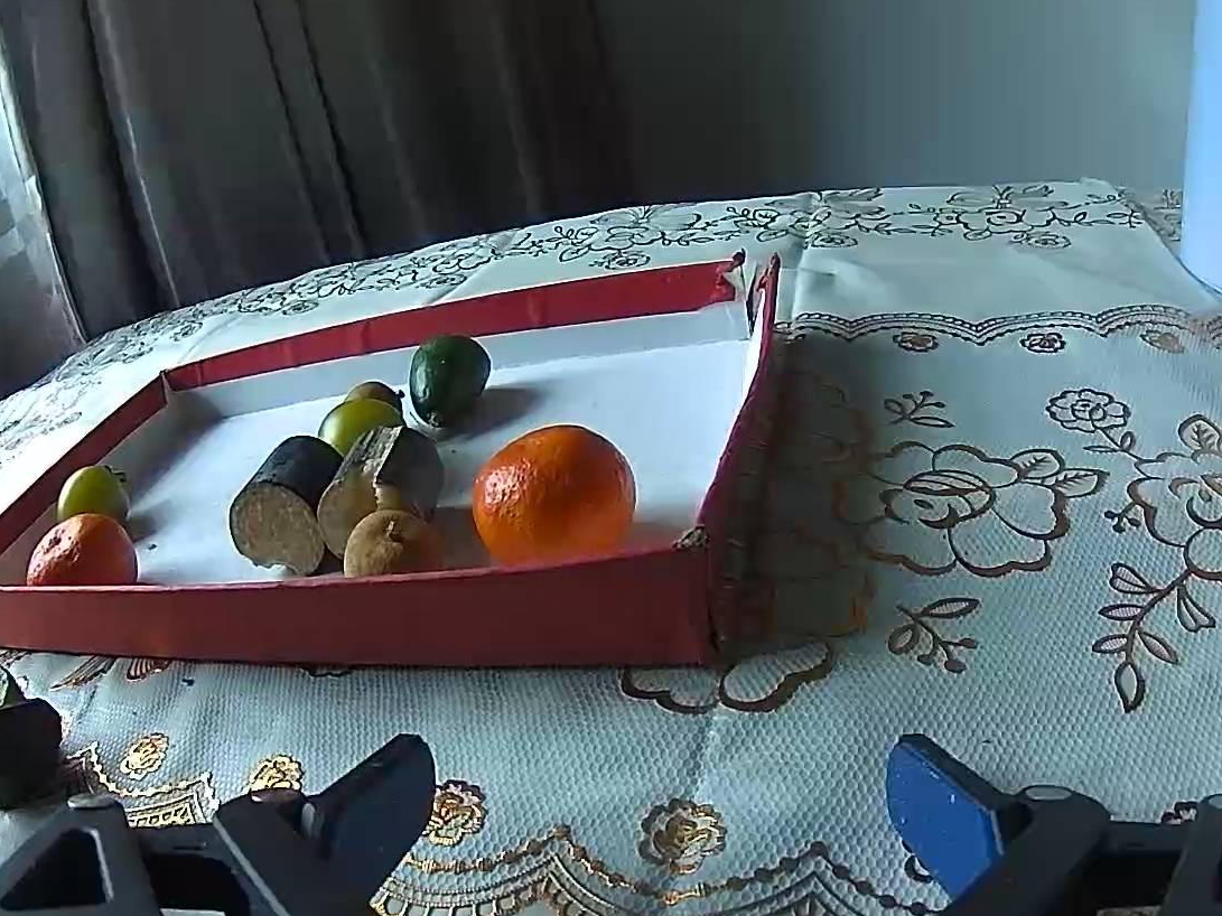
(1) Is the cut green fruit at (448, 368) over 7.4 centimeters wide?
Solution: No.
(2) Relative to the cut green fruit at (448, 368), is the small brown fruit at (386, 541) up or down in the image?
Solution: down
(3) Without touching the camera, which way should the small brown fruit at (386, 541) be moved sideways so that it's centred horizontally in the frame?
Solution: right
